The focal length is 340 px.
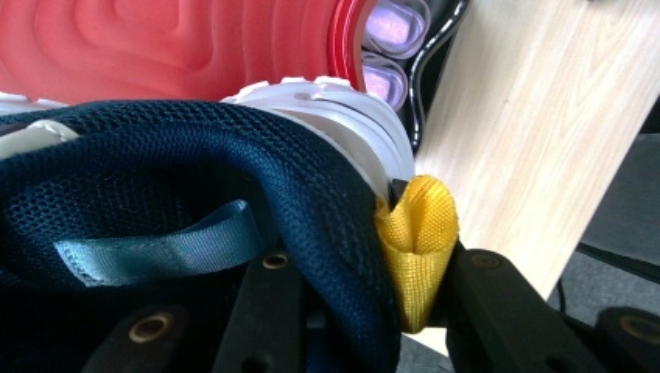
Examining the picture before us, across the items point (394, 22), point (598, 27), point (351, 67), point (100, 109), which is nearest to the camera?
point (100, 109)

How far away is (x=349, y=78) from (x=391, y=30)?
192 millimetres

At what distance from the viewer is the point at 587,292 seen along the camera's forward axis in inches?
40.29

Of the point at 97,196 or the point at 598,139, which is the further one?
the point at 598,139

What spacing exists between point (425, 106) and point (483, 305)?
1.513ft

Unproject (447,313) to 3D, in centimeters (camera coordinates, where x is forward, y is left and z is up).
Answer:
(7.7, -2.7, -2.9)

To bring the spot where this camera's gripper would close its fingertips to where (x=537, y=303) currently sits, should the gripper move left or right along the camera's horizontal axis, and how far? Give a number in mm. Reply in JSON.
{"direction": "right", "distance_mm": 28}

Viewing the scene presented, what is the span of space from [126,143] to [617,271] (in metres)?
1.30

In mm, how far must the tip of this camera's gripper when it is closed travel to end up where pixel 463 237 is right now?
443

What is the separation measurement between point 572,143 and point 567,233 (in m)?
0.12

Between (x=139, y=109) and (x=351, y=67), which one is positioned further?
(x=351, y=67)

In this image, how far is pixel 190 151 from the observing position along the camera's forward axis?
79 mm

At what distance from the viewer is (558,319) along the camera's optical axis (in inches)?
2.20

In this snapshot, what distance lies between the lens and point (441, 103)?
0.48 metres

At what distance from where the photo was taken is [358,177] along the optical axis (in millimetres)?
82

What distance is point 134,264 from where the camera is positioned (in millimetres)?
89

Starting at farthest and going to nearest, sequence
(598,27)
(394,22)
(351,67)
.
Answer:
(598,27) > (394,22) > (351,67)

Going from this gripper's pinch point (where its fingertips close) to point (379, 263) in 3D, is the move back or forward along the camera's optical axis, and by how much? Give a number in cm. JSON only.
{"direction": "back", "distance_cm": 4.0}

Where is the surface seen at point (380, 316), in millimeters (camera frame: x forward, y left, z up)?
(71, -10, -27)

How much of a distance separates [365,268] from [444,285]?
2.2cm

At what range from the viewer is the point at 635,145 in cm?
50.4

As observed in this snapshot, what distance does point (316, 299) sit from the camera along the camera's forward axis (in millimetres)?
72

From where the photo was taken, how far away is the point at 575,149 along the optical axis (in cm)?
43.1

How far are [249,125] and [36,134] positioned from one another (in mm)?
45

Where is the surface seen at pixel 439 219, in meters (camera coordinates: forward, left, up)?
(0.078, -0.025, -0.008)

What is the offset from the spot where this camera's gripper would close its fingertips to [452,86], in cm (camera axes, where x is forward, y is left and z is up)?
(36.1, -16.2, 14.9)

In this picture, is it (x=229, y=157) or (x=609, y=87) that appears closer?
(x=229, y=157)
